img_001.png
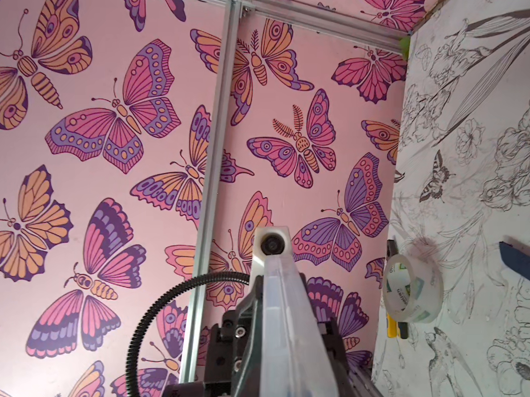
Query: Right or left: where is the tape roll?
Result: right
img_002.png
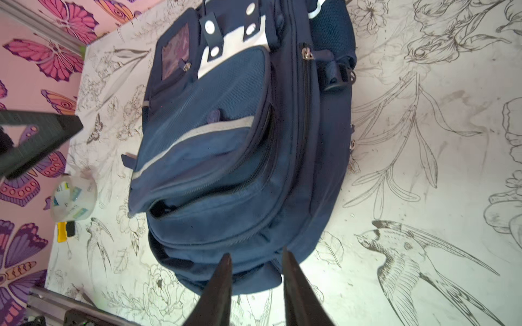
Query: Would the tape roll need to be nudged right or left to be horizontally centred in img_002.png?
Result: right
